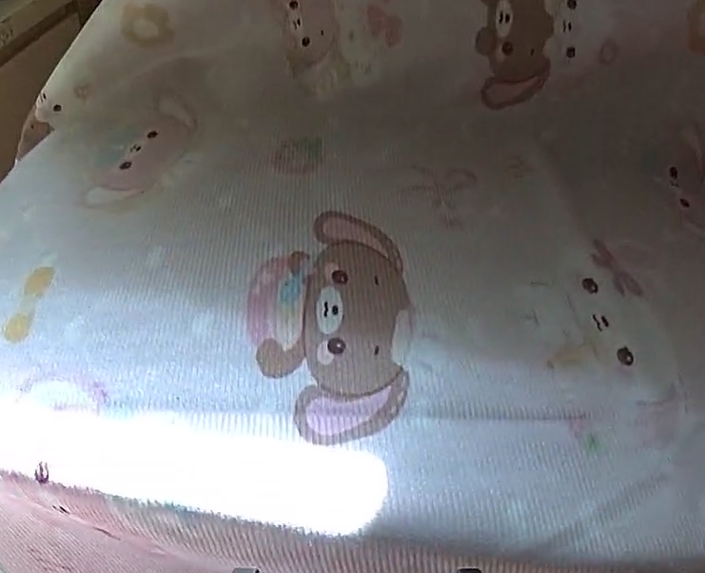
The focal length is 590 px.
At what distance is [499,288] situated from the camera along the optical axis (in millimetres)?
199

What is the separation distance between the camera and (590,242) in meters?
0.23

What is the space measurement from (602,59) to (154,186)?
0.21m

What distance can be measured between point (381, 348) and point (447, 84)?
15.7cm

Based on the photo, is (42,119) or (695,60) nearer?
(695,60)

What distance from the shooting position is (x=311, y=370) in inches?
6.58

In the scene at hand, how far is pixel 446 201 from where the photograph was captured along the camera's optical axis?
0.770 ft

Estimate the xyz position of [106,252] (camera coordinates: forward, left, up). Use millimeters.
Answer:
(201, 89, 16)

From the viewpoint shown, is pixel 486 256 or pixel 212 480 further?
pixel 486 256

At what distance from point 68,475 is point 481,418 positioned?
0.12m

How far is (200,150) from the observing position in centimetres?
25.2

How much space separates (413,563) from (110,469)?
83 millimetres

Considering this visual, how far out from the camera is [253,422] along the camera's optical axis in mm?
153

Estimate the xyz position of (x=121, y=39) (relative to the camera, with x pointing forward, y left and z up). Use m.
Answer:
(0.257, 0.111, 0.128)

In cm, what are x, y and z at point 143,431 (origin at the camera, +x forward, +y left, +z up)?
(14.8, 5.7, -3.8)

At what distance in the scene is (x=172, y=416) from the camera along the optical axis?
152 mm

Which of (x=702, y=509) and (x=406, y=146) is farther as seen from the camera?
(x=406, y=146)

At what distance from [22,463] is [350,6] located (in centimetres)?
24.1

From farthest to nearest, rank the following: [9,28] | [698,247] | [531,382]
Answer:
1. [9,28]
2. [698,247]
3. [531,382]

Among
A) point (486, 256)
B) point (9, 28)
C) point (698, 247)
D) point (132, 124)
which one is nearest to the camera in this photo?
point (486, 256)

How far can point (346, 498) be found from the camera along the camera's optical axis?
0.14 meters

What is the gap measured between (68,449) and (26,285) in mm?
76

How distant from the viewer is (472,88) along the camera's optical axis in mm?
272
